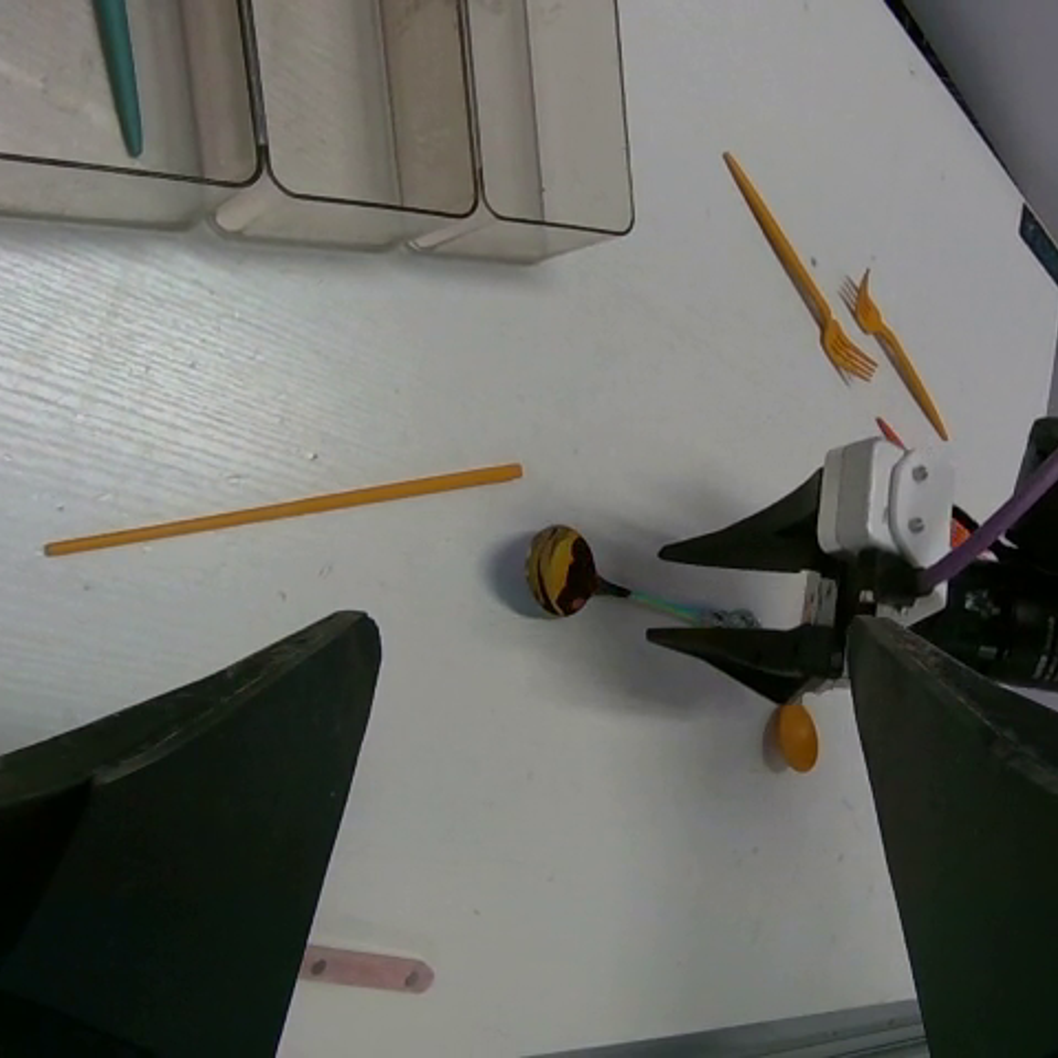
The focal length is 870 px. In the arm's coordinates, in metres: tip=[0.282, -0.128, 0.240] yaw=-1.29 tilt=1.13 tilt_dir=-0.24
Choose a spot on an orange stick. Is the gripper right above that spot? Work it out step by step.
Orange stick: at (488, 474)
Where the gripper would land: (171, 593)
Error right in the picture ≈ 0.132 m
Error up in the picture ≈ 0.049 m
Picture right, in the arm's axes = (cos(yaw), sin(yaw)) = (cos(-1.29), sin(-1.29)) = (0.277, -0.961)
Picture up, in the arm's axes = (-sin(yaw), cos(yaw)) = (0.961, 0.277)
Move = error right × picture right + error up × picture up = 0.132 × (0.277, -0.961) + 0.049 × (0.961, 0.277) = (0.084, -0.113) m
Goal = tip + move = (0.282, -0.128) + (0.084, -0.113) = (0.366, -0.241) m
Distance to move = √(0.084² + (-0.113)²) = 0.141 m
Lined up (within 0.02 m)? 0.141 ≥ 0.02, so no
